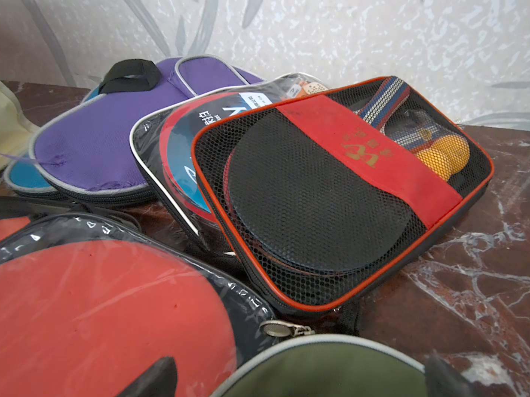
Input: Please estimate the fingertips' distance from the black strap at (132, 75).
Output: 332 mm
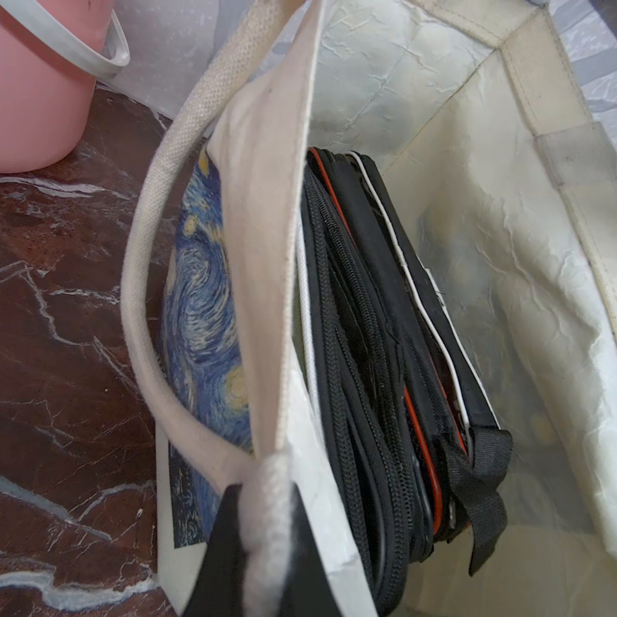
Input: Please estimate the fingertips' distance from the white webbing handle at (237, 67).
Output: 132 mm
